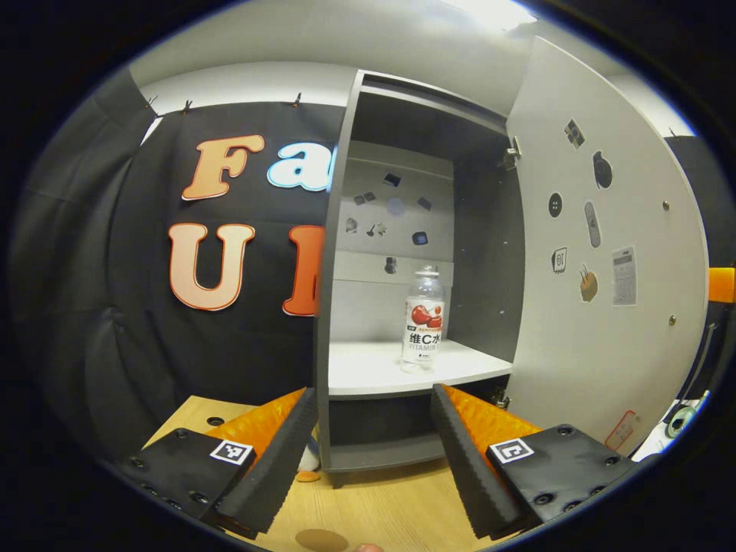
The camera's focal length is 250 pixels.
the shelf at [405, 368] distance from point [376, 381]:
0.027 meters
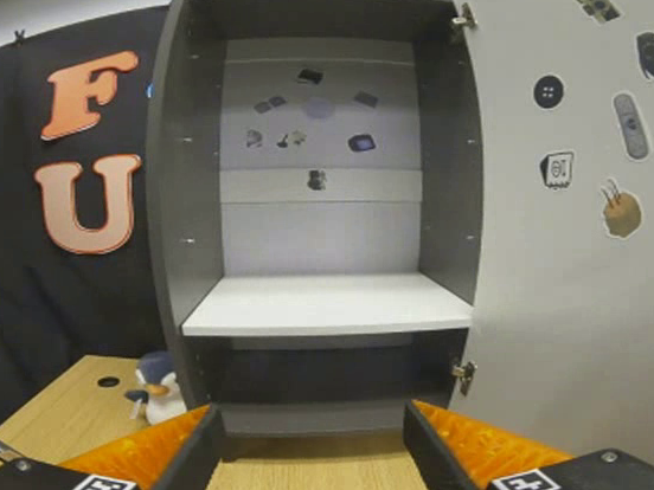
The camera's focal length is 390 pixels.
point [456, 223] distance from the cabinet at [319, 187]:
0.273 meters
